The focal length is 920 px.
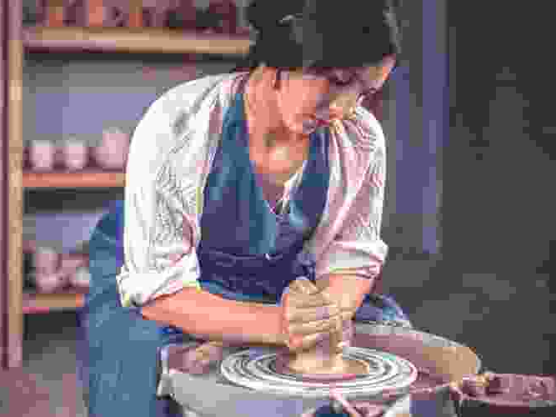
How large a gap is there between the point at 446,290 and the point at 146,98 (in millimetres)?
1267

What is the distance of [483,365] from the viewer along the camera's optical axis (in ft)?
8.02

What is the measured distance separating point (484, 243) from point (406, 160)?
0.43 metres

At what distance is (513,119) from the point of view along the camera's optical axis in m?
3.25

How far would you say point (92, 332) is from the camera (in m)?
1.31

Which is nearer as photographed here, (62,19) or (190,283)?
(190,283)

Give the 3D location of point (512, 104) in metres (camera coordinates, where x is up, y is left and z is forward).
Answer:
(0.36, -0.82, 3.25)

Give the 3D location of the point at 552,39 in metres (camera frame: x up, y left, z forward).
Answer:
(0.56, -0.91, 3.08)

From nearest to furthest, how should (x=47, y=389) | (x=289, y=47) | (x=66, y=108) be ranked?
(x=289, y=47), (x=47, y=389), (x=66, y=108)

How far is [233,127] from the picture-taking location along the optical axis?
123 centimetres

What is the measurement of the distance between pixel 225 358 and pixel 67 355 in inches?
67.5

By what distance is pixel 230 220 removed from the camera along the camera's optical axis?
1.25 m

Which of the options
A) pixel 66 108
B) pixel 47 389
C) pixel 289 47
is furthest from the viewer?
pixel 66 108

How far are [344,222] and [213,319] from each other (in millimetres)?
270

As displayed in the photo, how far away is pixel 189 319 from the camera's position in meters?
1.14

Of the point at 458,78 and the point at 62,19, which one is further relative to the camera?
the point at 458,78

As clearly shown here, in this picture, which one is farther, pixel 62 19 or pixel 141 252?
pixel 62 19

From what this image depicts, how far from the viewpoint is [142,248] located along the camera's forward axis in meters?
1.14

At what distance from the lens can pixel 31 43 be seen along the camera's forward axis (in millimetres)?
2587

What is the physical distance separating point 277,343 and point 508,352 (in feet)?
5.35

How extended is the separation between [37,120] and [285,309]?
2106 mm

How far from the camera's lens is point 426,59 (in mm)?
3475

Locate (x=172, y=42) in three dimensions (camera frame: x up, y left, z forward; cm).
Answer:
(49, 31, 273)
